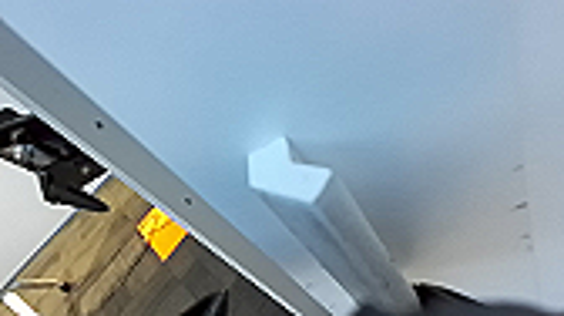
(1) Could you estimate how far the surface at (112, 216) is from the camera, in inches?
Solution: Its depth is about 101.3 in.
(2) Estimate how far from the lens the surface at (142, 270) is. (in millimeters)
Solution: 1900 mm.
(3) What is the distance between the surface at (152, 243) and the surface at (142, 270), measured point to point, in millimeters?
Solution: About 188 mm apart.
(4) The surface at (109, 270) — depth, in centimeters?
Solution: That's 209.2 cm.
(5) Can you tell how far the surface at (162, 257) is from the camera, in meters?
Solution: Roughly 1.876 m from the viewpoint.
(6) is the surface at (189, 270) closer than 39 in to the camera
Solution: No
